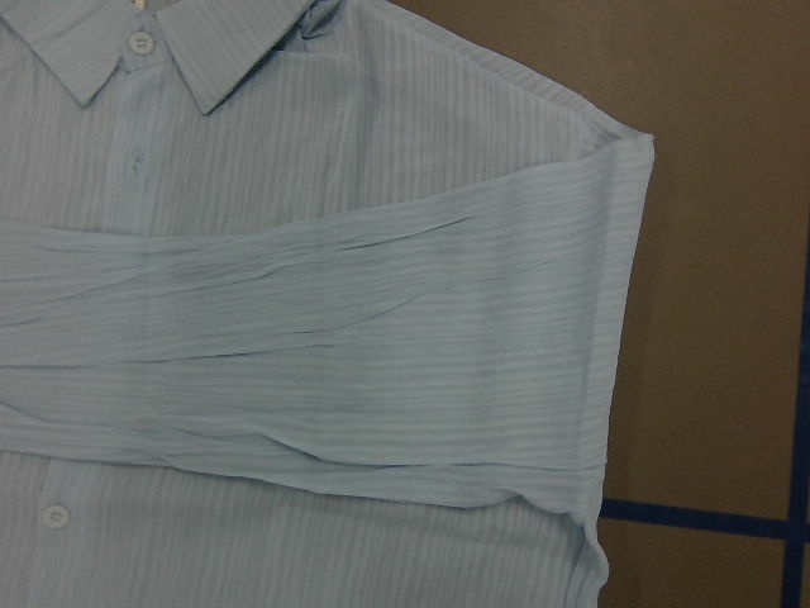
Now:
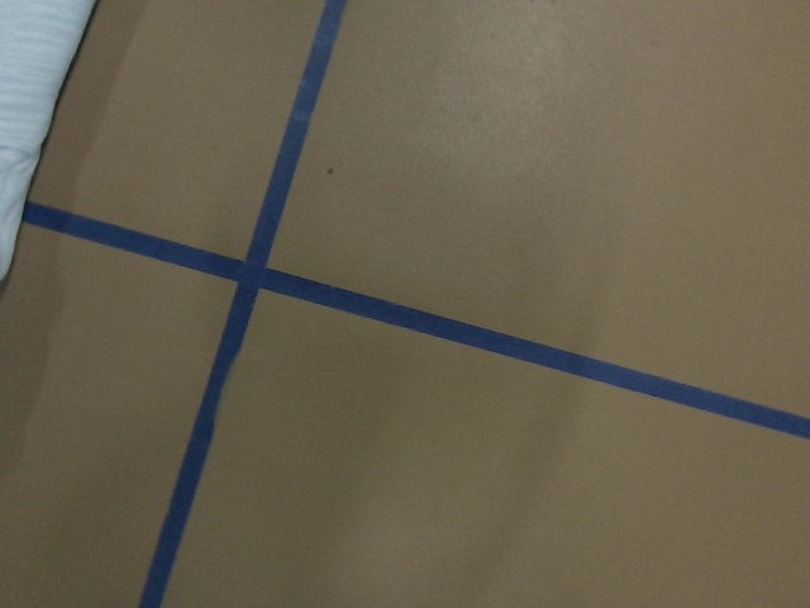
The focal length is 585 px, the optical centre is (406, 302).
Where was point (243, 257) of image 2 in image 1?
[785, 517]
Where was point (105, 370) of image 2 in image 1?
out of view
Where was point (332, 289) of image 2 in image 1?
out of view
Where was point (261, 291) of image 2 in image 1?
[805, 546]
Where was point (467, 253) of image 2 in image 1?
out of view
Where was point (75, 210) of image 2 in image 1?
[634, 498]
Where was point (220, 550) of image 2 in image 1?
out of view
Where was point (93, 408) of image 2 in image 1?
out of view
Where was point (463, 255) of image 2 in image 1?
out of view
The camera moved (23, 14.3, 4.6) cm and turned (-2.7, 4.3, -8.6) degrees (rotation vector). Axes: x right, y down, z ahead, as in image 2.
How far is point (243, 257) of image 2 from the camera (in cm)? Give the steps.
Same point in image 1: (785, 517)
Lens distortion: small
Without the rotation = (785, 517) rotated by (2.7, -4.3, 8.6) degrees = (688, 526)
Parallax in x = 688 − 243 = 445 px
Pixels from centre = 688 − 406 = 282 px
Depth = (focal length × move right − pixels from centre × move ahead) ÷ parallax = (585 × 23 − 282 × 4.6) ÷ 445 = (13455 − 1297.2) ÷ 445 = 12157.8 ÷ 445 = 27.3 cm
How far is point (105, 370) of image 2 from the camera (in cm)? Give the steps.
Same point in image 1: out of view, so can't triangulate
Estimated depth ≈ 26.4 cm
